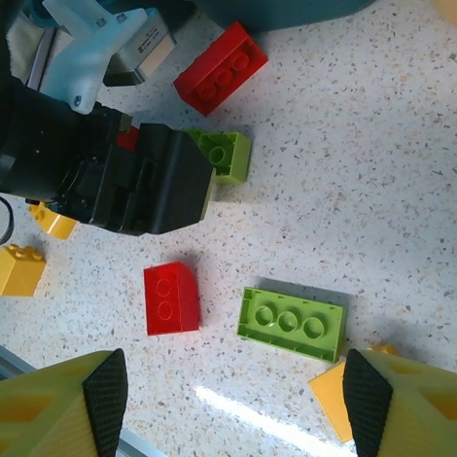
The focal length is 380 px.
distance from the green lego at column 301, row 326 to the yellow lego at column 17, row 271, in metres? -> about 0.278m
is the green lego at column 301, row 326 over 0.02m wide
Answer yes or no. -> yes
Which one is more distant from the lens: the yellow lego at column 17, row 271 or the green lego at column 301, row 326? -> the yellow lego
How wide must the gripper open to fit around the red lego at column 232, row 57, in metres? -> about 0.035m
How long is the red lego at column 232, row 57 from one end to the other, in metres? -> about 0.063m
